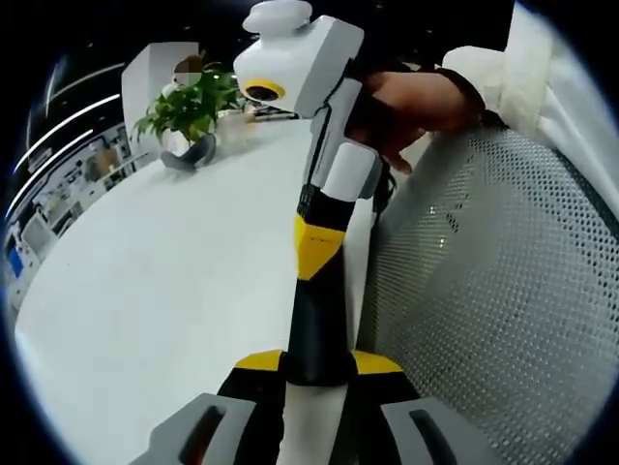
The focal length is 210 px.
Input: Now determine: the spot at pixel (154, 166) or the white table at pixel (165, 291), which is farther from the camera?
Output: I think the spot at pixel (154, 166).
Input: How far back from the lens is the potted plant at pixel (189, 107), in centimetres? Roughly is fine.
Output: Its depth is about 38cm.
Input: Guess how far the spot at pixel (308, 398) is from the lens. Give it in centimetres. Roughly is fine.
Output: About 10cm.
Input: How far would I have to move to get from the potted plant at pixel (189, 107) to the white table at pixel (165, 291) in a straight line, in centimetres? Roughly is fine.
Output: Just about 54cm.
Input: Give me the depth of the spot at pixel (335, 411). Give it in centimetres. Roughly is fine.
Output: That's 9cm.
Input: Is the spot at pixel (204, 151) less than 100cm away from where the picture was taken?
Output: Yes.
